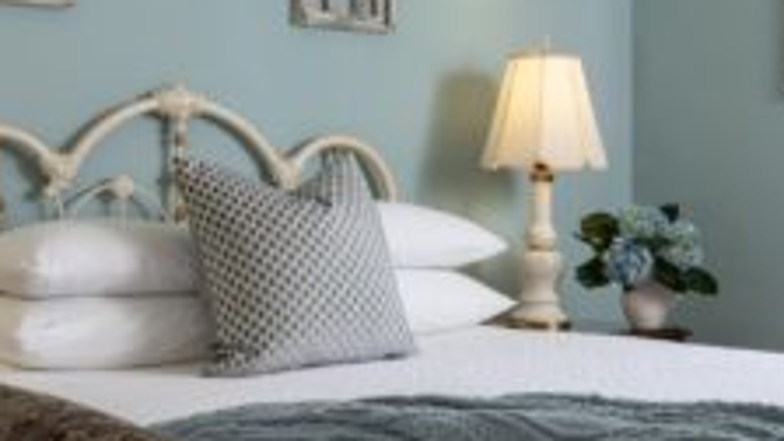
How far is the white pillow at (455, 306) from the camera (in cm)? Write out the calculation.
Edges: (404, 307), (514, 300)
Real size ≈ 25.4 cm
Size in pixels = √((514 − 404)² + (307 − 300)²) = 110 px
Focal length ≈ 1380 px
Distance from the camera = focal length × real size / size in pixels = 1380 × 25.4 / 110 = 318.7 cm
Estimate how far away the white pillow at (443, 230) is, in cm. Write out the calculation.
Edges: (387, 242), (508, 243)
Real size ≈ 28.5 cm
Size in pixels = √((508 − 387)² + (243 − 242)²) = 121 px
Distance from the camera = focal length × real size / size in pixels = 1380 × 28.5 / 121 = 325.0 cm
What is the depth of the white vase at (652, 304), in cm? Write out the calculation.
Edges: (621, 297), (677, 297)
Real size ≈ 15.2 cm
Size in pixels = 677 − 621 = 56 px
Distance from the camera = focal length × real size / size in pixels = 1380 × 15.2 / 56 = 374.6 cm
